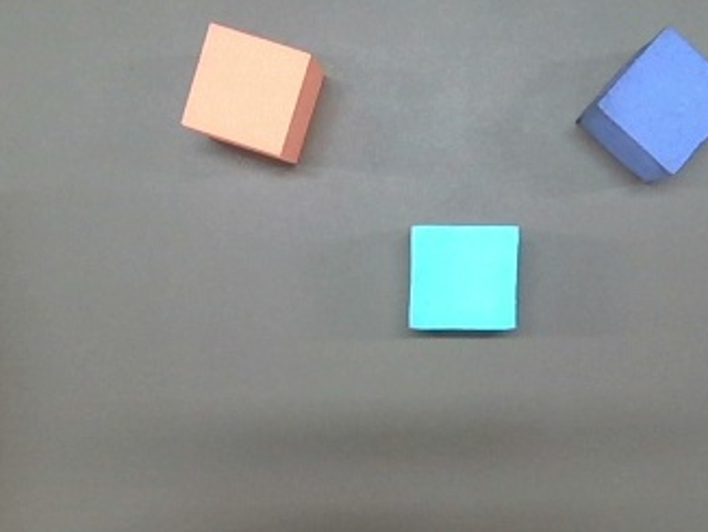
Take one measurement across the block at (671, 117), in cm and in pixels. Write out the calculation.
True span: about 5.9 cm
Opposite edges: (621, 72), (700, 143)
Span in the image = sqrt((700 - 621)^2 + (143 - 72)^2) = 106 px
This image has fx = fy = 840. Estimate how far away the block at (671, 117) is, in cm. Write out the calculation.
Distance from the camera = focal length * true span / span in the image = 840 * 5.9 / 106 = 46.8 cm
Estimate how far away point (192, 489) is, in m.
0.557
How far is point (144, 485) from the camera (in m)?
0.558
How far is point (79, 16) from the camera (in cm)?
52.9
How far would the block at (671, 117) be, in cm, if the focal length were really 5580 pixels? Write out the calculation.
Distance from the camera = focal length * true span / span in the image = 5580 * 5.9 / 106 = 310.6 cm
